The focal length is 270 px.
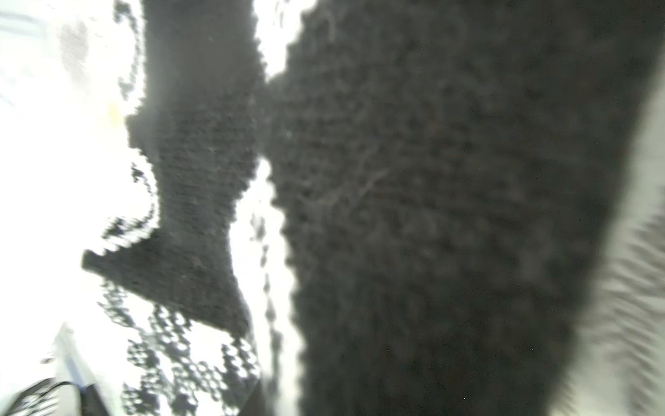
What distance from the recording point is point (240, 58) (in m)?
0.10

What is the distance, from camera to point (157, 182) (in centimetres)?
14.1

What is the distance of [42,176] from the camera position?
46.2 cm

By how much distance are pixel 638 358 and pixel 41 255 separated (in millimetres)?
743

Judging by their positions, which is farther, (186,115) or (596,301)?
(186,115)

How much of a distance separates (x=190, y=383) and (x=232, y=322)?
2.59 inches

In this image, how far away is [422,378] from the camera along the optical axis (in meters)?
0.08

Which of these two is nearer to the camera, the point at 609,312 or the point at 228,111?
the point at 609,312

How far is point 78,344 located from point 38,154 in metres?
0.29

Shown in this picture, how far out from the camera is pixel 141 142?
5.72 inches

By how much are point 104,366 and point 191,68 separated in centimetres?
43.4

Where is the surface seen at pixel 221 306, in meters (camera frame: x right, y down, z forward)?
(-0.053, 0.044, 0.132)

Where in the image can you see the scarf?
(439, 211)

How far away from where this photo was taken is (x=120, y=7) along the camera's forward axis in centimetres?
13.7

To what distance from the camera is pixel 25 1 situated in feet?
1.26

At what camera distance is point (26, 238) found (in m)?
0.48

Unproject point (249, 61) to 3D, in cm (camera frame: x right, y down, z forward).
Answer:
(-2.9, -4.8, 9.5)

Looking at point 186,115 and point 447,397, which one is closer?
point 447,397
